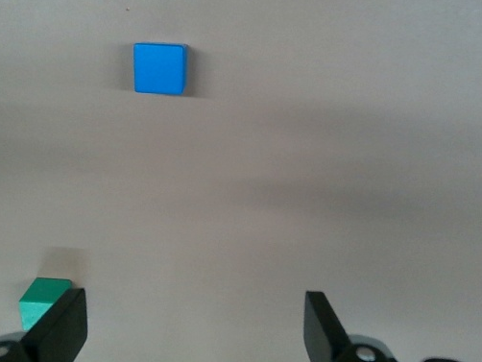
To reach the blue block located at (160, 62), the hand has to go left.
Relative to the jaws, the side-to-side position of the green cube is 23.1 centimeters to the left.
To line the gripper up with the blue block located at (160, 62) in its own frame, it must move 13.7 centimeters up.
